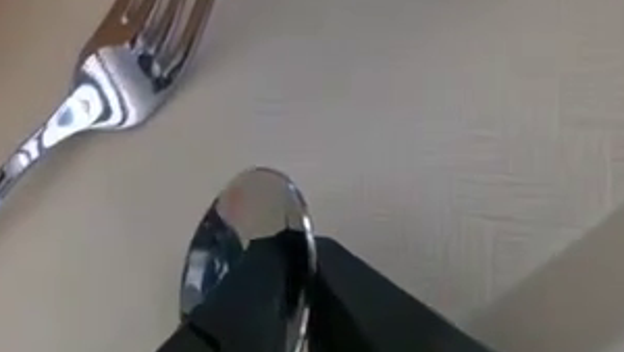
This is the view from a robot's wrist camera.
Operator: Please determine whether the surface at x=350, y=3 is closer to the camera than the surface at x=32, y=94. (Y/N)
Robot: Y.
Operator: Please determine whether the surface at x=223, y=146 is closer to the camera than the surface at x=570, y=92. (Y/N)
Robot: N.
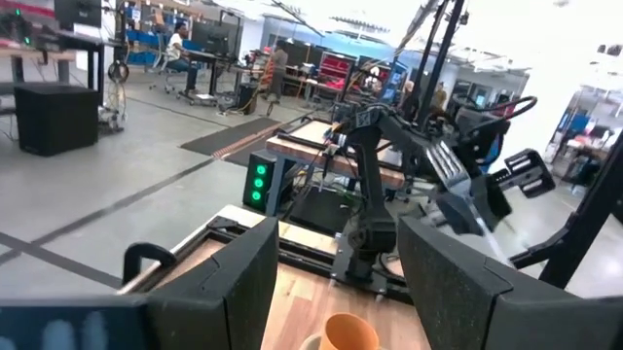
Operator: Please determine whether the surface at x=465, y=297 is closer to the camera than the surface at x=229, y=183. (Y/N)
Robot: Y.
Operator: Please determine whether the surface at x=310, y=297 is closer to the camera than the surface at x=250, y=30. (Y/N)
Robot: Y.
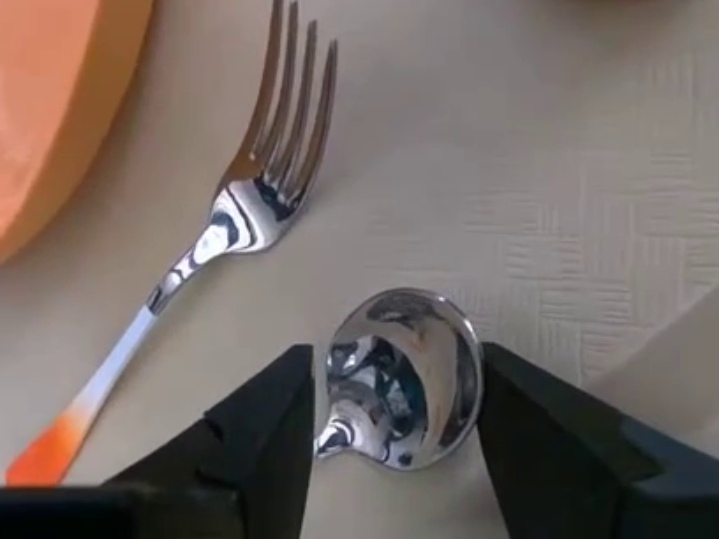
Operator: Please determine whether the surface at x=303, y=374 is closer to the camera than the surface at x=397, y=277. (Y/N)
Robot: Y.
